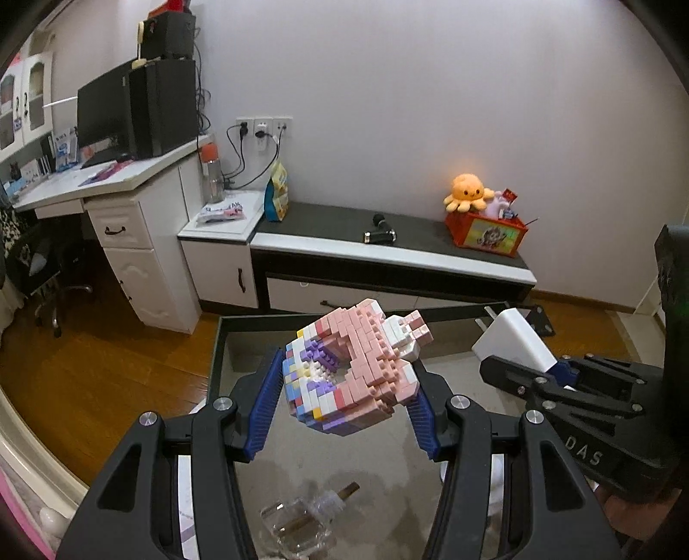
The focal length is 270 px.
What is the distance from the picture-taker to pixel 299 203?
3.799 feet

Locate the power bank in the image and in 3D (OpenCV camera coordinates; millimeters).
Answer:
(512, 340), at (106, 35, 134)

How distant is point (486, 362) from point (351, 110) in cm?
105.1

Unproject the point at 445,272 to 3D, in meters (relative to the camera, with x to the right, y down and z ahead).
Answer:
(0.389, -0.040, 0.910)

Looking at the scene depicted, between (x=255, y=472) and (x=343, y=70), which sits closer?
(x=255, y=472)

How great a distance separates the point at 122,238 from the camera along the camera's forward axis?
686 mm

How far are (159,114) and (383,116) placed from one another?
2.789 ft

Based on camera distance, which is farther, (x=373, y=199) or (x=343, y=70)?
(x=373, y=199)

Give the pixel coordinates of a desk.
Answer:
[107, 185]

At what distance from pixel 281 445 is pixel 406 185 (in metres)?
1.123

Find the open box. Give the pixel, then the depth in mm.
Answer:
[240,359], 219 mm

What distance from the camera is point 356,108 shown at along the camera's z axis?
885 millimetres

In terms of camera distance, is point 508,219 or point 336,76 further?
point 508,219

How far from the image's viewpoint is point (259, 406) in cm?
7.9

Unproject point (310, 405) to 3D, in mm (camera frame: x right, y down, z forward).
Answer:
(-10, 44, 89)

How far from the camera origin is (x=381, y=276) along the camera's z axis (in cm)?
95.2

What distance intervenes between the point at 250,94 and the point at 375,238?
0.796 meters

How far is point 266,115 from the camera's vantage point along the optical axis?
91.2cm

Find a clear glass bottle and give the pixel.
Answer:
[301,517]

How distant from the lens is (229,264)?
94.7cm

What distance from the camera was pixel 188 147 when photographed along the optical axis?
0.805 meters
